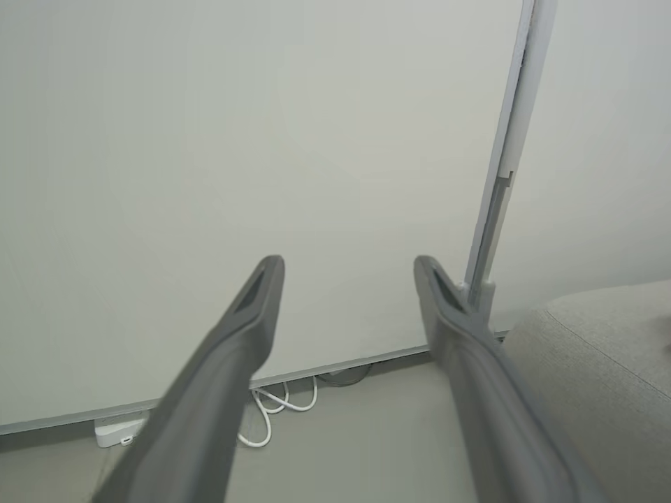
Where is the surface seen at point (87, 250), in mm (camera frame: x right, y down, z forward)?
(-361, -2, 516)

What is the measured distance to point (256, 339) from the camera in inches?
3.31

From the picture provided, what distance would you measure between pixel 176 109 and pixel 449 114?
1.475 ft

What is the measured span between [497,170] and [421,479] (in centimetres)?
61.4

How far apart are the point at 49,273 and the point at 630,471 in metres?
0.790

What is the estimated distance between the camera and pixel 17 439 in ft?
2.092

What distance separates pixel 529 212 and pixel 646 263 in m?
0.592

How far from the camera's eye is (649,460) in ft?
1.088

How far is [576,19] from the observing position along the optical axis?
59.2 centimetres

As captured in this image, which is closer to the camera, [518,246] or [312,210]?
[312,210]

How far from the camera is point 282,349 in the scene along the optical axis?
689 millimetres

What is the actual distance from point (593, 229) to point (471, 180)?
0.446 metres

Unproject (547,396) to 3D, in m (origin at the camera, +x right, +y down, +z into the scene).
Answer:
(0.297, 0.204, 0.457)

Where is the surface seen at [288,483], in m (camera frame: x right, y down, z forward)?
(-0.079, 0.395, 0.589)

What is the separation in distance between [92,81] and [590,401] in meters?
0.749

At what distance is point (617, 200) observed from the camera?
828 mm

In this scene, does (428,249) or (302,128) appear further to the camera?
(428,249)

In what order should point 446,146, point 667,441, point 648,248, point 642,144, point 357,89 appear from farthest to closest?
point 648,248
point 642,144
point 446,146
point 357,89
point 667,441

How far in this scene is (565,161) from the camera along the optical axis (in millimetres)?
725

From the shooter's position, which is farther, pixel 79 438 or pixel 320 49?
pixel 79 438

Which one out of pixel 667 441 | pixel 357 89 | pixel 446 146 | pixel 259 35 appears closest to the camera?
pixel 667 441

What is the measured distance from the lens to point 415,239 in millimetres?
689

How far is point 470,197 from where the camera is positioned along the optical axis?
27.23 inches
